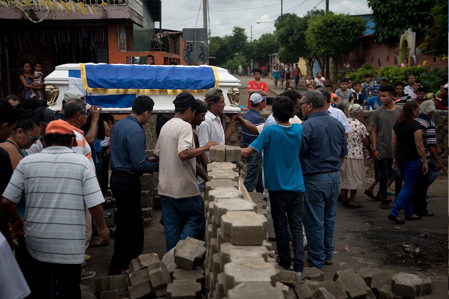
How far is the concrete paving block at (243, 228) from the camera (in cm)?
244.3
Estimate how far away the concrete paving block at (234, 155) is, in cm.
451.6
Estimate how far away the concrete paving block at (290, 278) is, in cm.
414.8
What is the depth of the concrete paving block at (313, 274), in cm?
478.5
